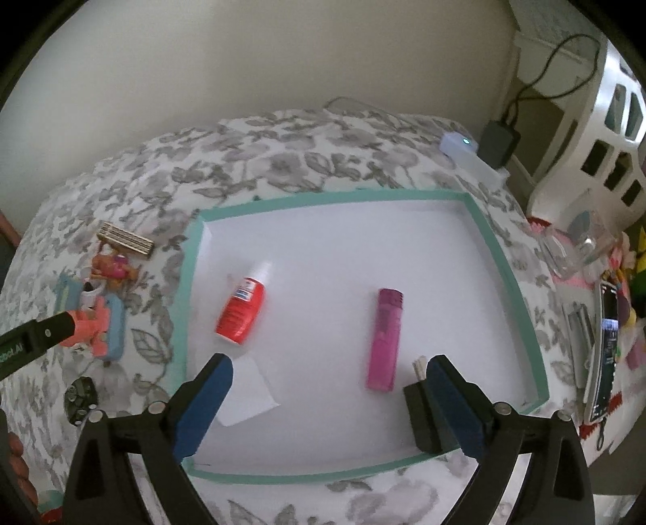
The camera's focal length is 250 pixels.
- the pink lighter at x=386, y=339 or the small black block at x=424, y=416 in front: small black block
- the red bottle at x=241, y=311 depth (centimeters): 18
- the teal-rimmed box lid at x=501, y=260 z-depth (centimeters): 20
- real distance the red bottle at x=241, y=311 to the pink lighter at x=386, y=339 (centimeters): 11
